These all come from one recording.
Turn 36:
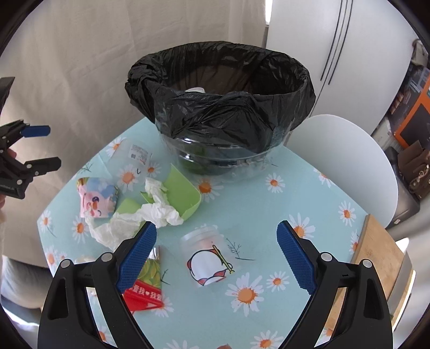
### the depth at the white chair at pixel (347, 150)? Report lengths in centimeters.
Roughly 32.7 cm

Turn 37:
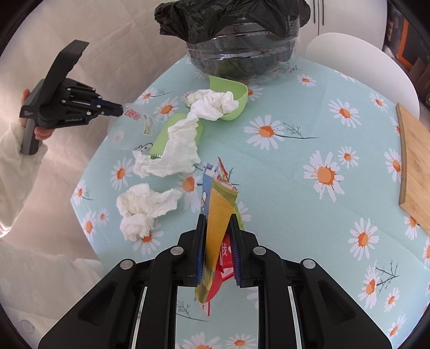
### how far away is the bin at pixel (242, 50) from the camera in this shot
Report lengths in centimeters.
Roughly 19.0 cm

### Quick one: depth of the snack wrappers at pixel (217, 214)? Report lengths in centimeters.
Roughly 8.5 cm

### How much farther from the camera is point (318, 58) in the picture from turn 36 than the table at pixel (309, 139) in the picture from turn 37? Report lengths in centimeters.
50.3 cm

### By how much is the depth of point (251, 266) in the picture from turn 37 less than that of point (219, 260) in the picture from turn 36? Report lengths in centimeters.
10.1 cm

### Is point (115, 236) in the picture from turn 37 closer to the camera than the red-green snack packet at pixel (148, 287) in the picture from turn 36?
Nope

